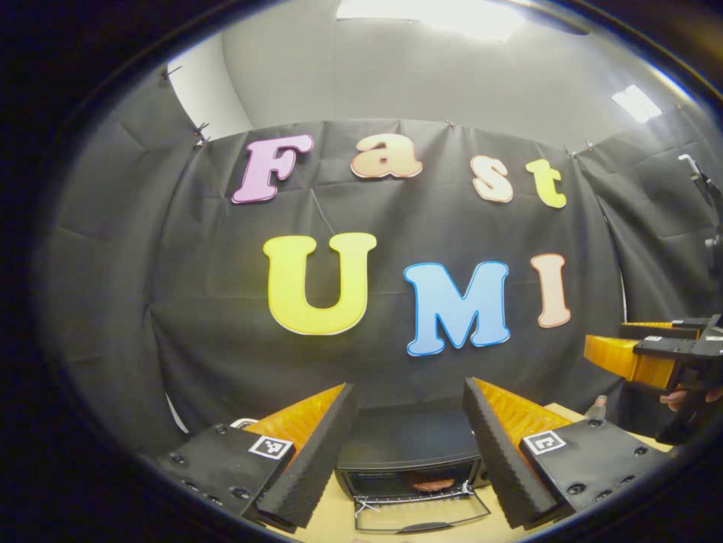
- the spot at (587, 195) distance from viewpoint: 68.4 cm
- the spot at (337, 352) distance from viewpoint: 65.8 cm
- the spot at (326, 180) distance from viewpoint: 75.6 cm
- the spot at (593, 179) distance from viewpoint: 66.8 cm
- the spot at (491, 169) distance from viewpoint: 74.4 cm
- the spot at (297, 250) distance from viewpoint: 70.6 cm
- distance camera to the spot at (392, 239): 71.3 cm
